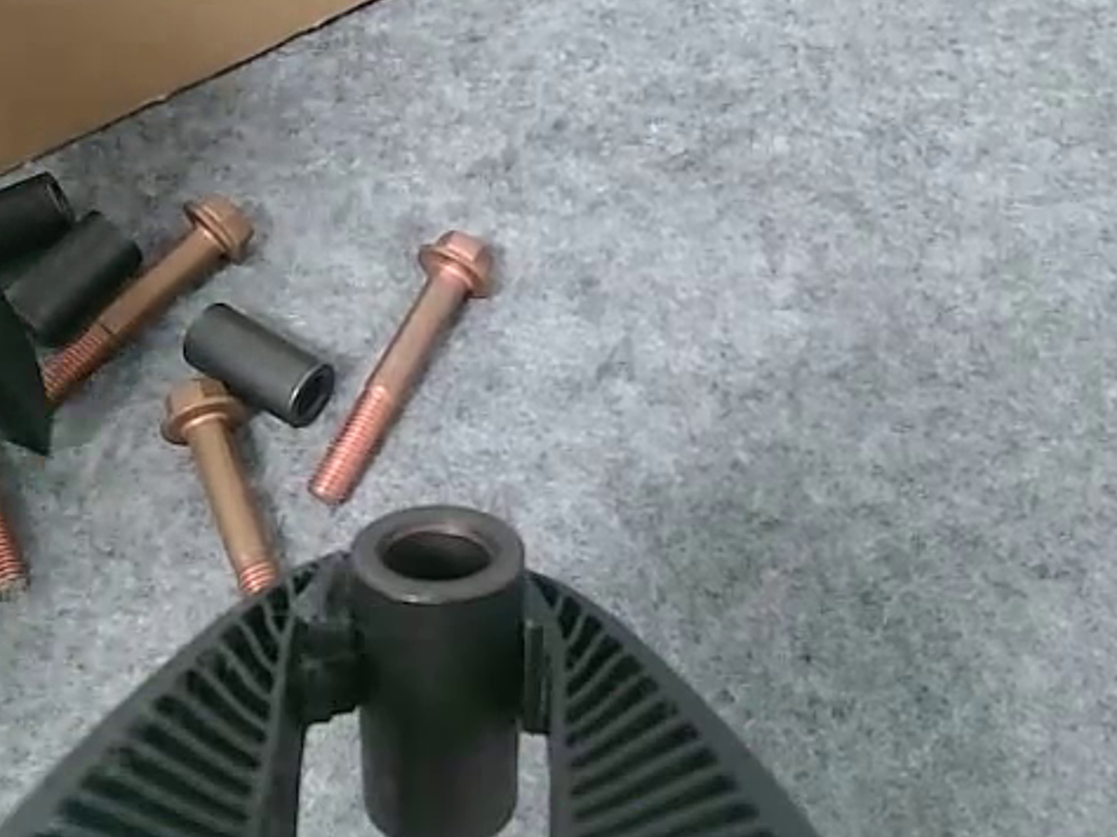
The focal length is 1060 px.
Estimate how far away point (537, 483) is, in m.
0.256
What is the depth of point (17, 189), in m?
0.282
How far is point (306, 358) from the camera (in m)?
0.258
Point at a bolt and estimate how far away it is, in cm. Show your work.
Pixel: (459, 264)
Edge pixels: (354, 487), (471, 235)
Span in pixels = sqrt((471 - 354)**2 + (487 - 235)**2) = 278 px
Real span ~ 7.0 cm
Depth = focal length * real span / span in pixels = 1060 * 7.0 / 278 = 26.7 cm
